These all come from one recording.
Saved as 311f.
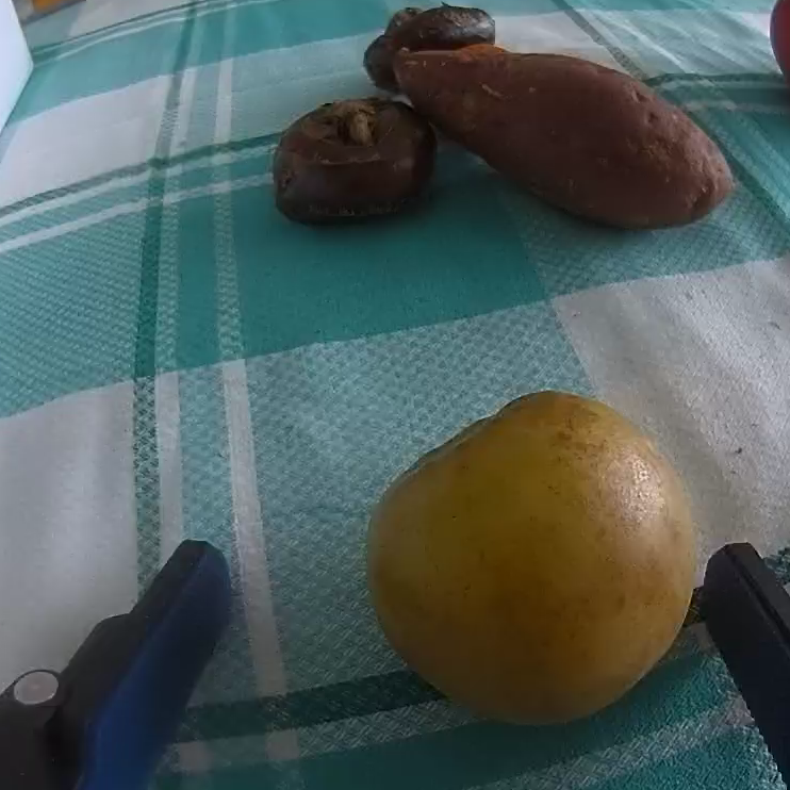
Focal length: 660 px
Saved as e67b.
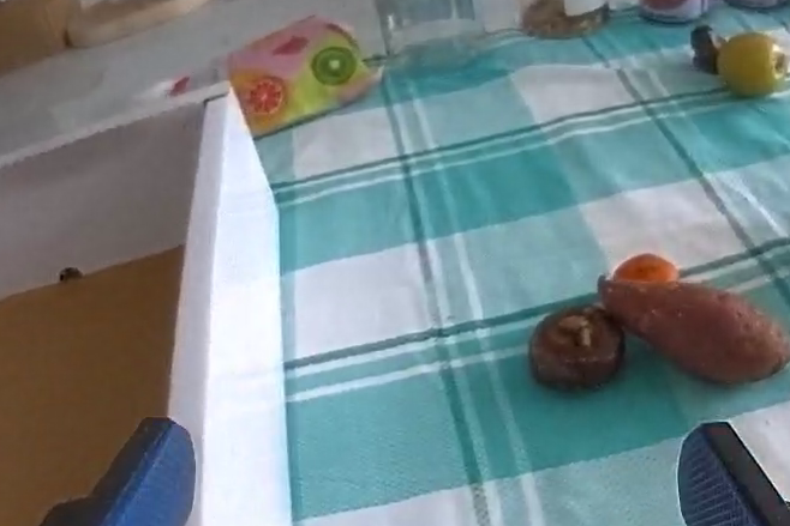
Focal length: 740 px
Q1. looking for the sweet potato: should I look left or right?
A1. Right

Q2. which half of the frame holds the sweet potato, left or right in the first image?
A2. Right

